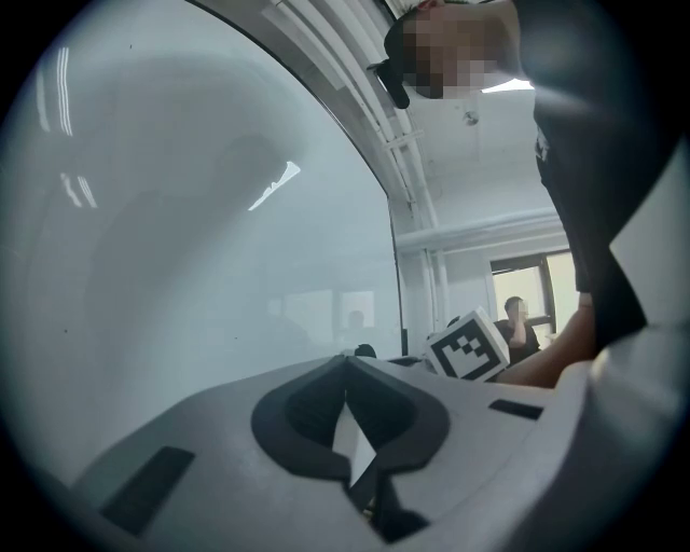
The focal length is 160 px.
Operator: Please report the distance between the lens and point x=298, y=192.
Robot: about 21.4 cm
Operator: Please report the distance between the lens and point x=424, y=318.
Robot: about 200.9 cm
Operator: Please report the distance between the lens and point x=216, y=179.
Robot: about 11.6 cm
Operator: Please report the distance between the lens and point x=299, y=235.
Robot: about 20.7 cm
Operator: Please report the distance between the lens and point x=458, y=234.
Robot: about 154.2 cm
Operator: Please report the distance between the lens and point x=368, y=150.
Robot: about 165.9 cm
